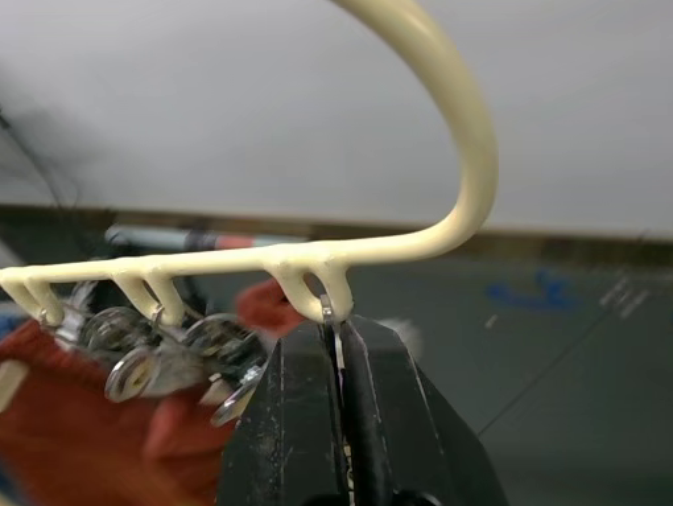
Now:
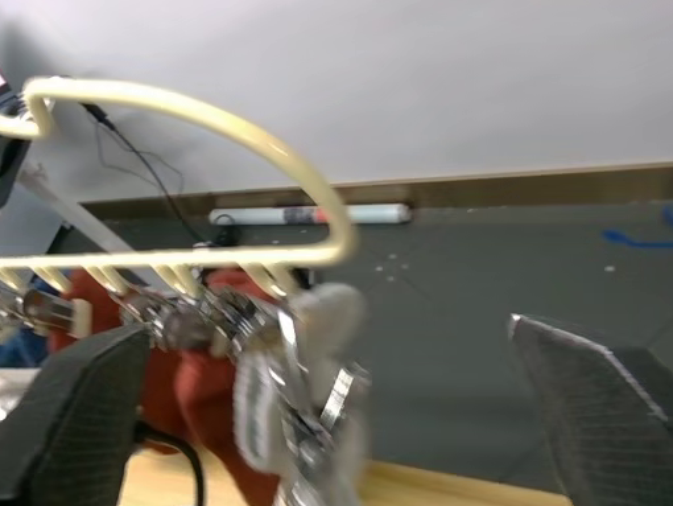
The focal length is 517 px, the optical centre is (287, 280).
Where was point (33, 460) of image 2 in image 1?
on the gripper
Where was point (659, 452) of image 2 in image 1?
on the gripper
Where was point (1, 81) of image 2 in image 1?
out of view
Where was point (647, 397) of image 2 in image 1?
on the gripper
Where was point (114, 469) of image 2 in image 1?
on the gripper
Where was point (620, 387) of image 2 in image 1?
on the gripper
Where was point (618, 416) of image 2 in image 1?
on the gripper
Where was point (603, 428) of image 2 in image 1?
on the gripper
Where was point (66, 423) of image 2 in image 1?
on the gripper
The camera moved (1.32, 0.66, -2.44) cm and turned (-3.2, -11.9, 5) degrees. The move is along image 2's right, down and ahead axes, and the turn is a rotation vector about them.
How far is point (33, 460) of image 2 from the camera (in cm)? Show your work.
Match in image 1: it moves with the camera, so can't triangulate
Estimated depth ≈ 6.1 cm
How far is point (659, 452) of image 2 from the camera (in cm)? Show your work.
Match in image 1: it moves with the camera, so can't triangulate
Estimated depth ≈ 6.5 cm
